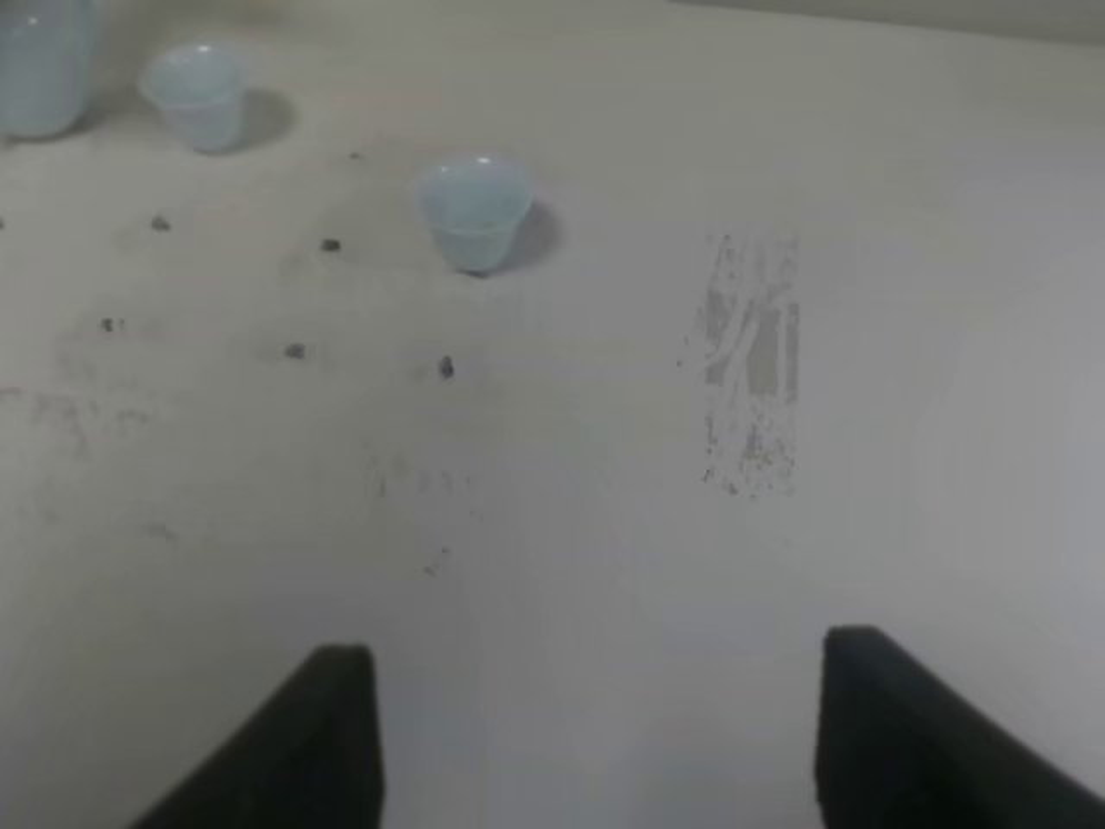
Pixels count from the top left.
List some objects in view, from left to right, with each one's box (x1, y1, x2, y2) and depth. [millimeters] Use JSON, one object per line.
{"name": "translucent plastic cup", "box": [140, 43, 245, 154], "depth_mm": 590}
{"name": "translucent plastic cup", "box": [416, 155, 534, 275], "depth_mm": 528}

